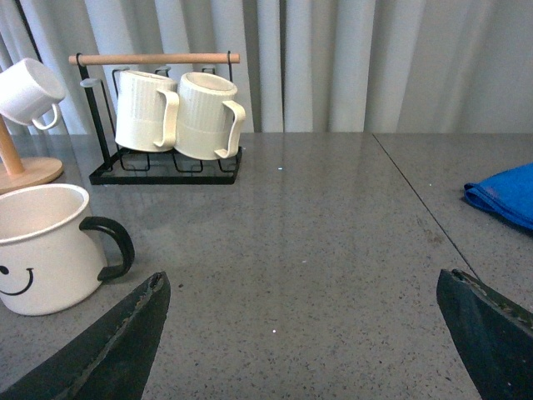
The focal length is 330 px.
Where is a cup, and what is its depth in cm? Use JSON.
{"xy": [52, 258], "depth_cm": 26.5}
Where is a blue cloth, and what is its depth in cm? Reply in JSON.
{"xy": [504, 193], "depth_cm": 40.2}
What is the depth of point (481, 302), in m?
0.081
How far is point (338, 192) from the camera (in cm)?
47.9
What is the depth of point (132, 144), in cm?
45.8
